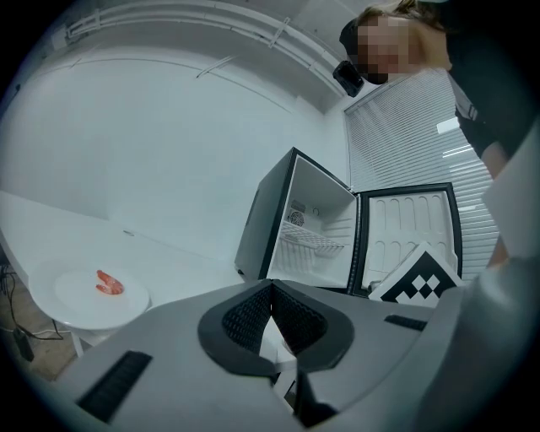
Comparing how far the surface at (262, 208) and the surface at (188, 240) are from the camera, the nearer is the surface at (262, 208).
The image puts the surface at (275, 176) at a depth of 19 inches.
The depth at the surface at (251, 245) is 18 inches.
As far as I can tell, the surface at (284, 257) is 23 inches from the camera.
